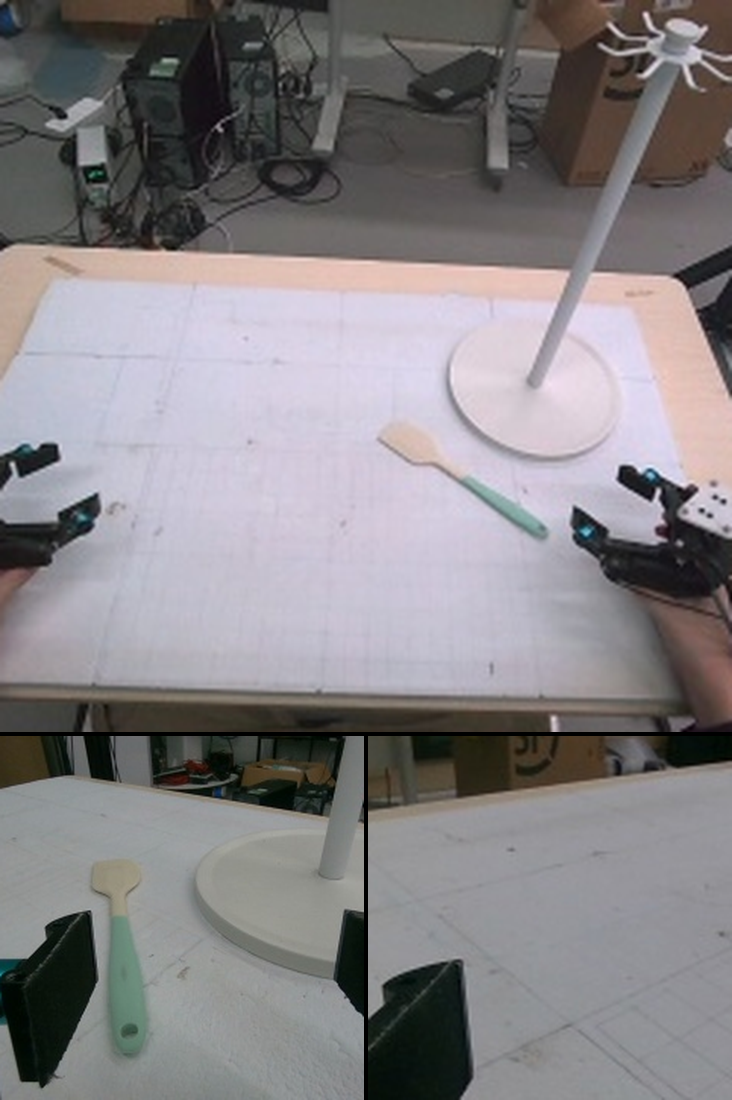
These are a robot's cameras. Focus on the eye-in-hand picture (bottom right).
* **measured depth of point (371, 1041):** 7 cm
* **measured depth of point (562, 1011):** 21 cm
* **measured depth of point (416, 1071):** 8 cm
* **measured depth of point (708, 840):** 39 cm
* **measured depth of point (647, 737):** 314 cm
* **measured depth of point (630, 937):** 26 cm
